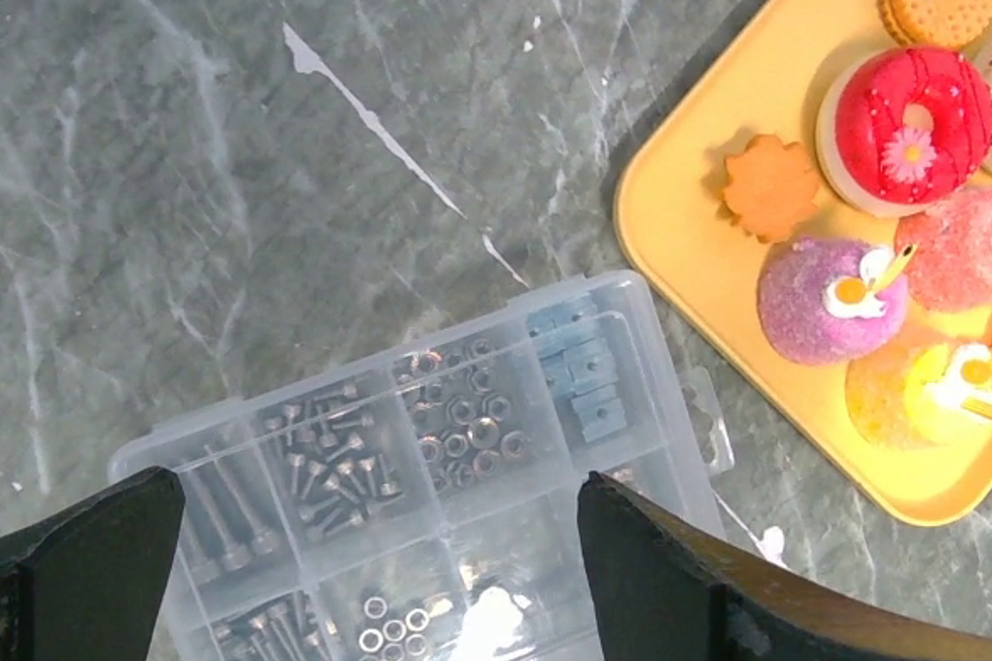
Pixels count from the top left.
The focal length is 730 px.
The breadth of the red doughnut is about 6.4 cm.
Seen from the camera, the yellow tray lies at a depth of 31.2 cm.
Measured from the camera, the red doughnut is 28.8 cm away.
